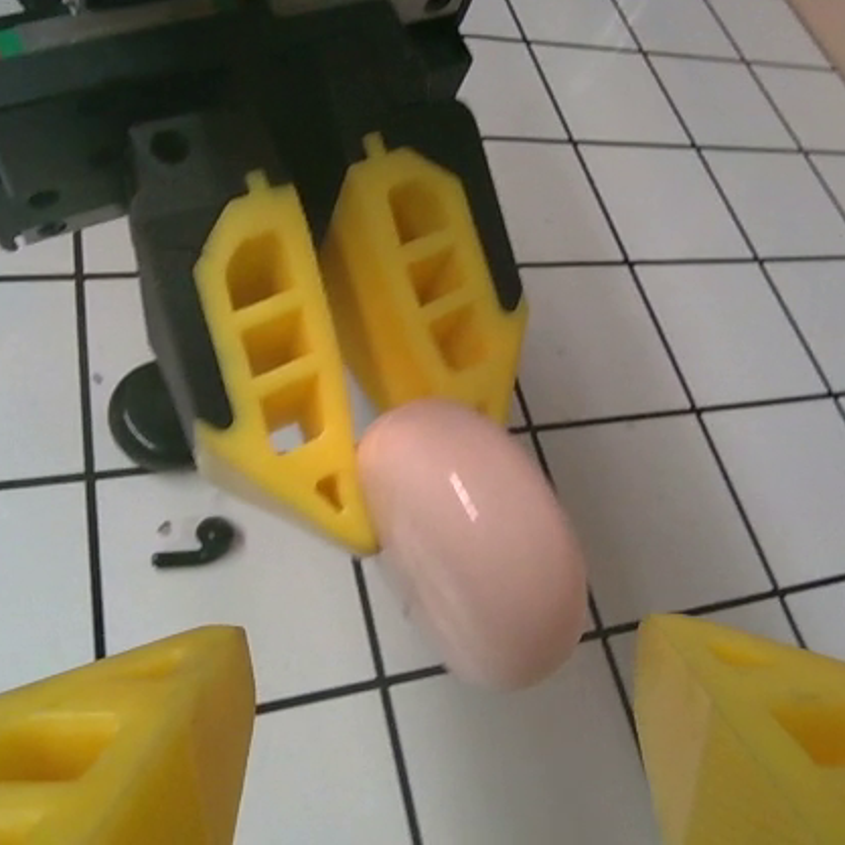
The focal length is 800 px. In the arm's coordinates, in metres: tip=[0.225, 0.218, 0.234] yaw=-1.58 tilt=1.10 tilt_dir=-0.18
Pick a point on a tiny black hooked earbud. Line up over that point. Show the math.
Tiny black hooked earbud: pixel (221, 535)
Spot straight below the gripper: (225, 833)
Offset right in the image ≈ -0.015 m
Offset up in the image ≈ 0.102 m
Image right, in the arm's axes = (cos(yaw), sin(yaw)) = (cos(-1.58), sin(-1.58)) = (-0.009, -1.000)
Image up, in the arm's axes = (-sin(yaw), cos(yaw)) = (1.000, -0.009)
Move = offset right × image right + offset up × image up = -0.015 × (-0.009, -1.000) + 0.102 × (1.000, -0.009) = (0.102, 0.014) m
New position = tip + move = (0.225, 0.218) + (0.102, 0.014) = (0.327, 0.232) m
Length of the move = √(0.102² + 0.014²) = 0.103 m
Lined up before the move (within 0.02 m)? 0.103 ≥ 0.02, so no
